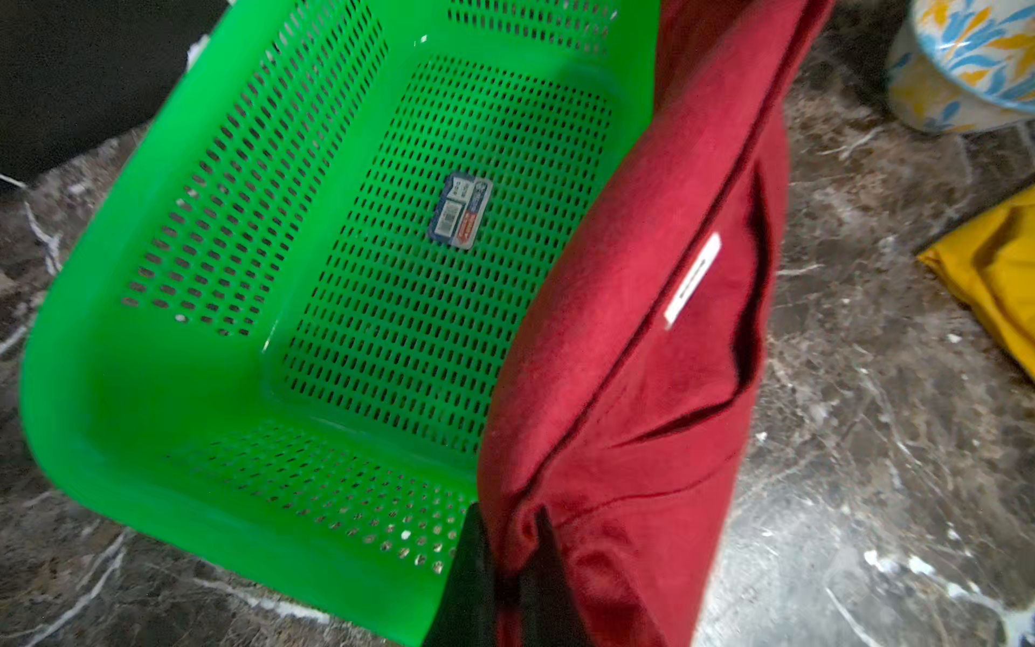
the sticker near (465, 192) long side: 5.2 cm
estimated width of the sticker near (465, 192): 3.3 cm
